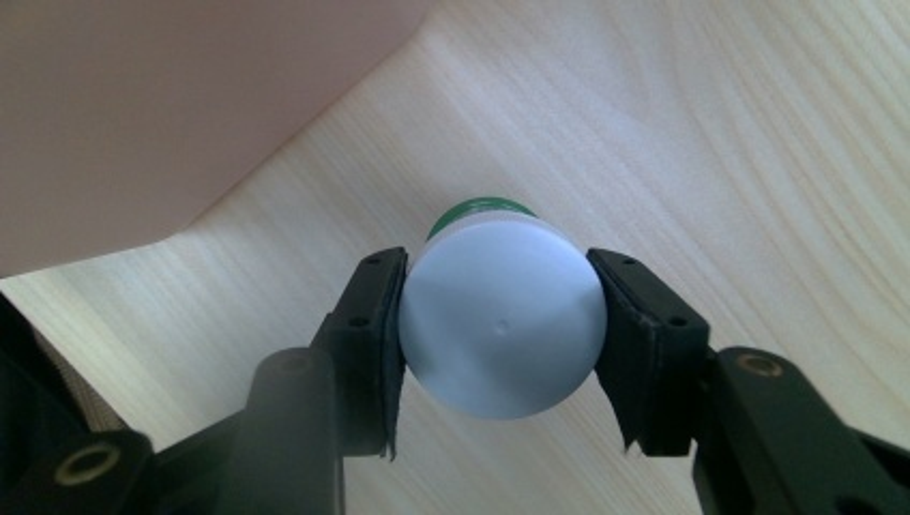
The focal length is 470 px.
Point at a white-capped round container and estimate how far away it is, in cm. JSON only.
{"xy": [503, 305], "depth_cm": 7.8}
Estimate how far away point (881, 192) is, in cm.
17.0
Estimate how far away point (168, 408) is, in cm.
19.5
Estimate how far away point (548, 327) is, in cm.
7.9
